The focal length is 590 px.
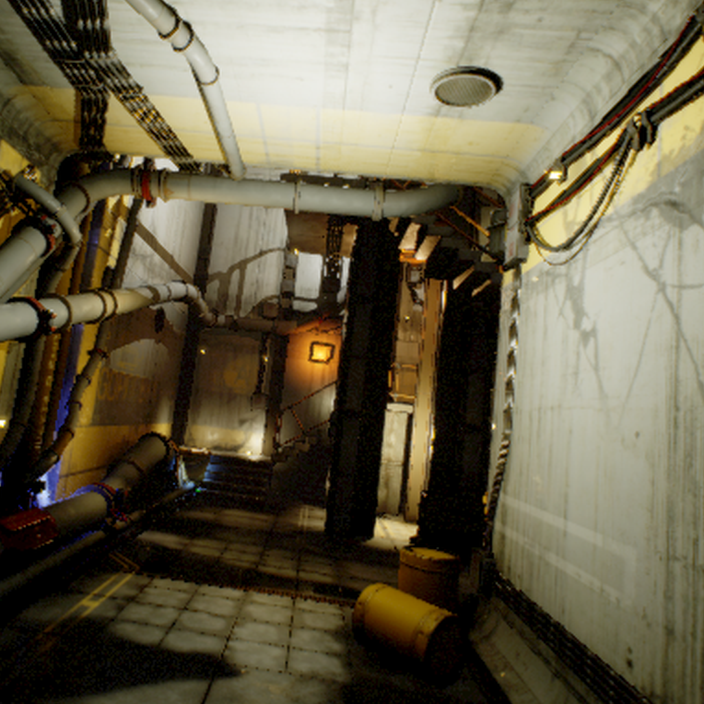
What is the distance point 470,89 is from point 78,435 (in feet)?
34.7

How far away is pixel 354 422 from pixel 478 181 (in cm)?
720

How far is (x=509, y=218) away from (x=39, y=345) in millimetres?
8269

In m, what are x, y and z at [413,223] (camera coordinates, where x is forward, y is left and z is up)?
(13.68, -1.33, 2.96)

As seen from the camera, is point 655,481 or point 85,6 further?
point 85,6

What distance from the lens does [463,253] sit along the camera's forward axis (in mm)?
13662

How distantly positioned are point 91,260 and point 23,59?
220 inches

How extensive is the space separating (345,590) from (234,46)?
8.58 m

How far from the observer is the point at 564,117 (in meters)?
7.92

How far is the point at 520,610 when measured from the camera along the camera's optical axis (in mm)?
8024

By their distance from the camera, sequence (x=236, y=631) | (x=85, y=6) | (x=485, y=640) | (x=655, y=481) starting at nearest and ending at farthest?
(x=655, y=481) → (x=85, y=6) → (x=236, y=631) → (x=485, y=640)

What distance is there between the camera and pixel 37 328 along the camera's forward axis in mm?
7804

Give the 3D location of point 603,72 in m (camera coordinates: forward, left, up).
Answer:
(6.91, -2.77, 3.15)

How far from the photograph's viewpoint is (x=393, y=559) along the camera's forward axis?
43.7ft

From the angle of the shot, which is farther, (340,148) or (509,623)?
(340,148)

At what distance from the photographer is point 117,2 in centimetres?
617

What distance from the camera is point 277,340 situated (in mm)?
22062

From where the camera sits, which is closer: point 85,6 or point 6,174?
point 85,6

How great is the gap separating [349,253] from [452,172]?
9.23 metres

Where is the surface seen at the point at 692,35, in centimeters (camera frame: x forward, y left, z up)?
(536, -286, 272)

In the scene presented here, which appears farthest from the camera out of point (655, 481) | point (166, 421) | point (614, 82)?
point (166, 421)

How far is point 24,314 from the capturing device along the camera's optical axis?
7.47 metres

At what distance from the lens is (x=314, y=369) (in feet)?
72.5
